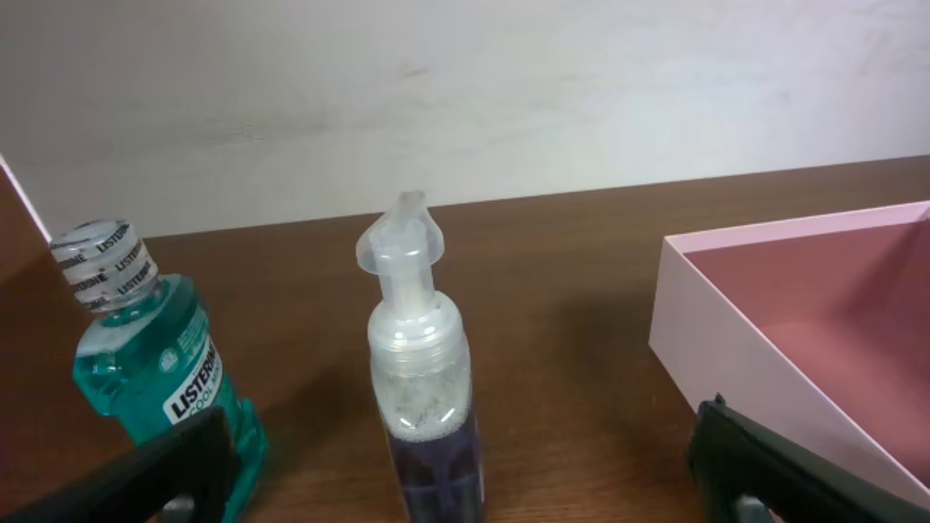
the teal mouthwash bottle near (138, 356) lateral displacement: 6in to the left
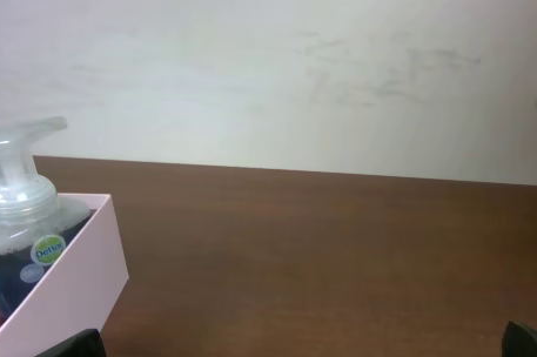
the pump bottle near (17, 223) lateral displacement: 7in to the left
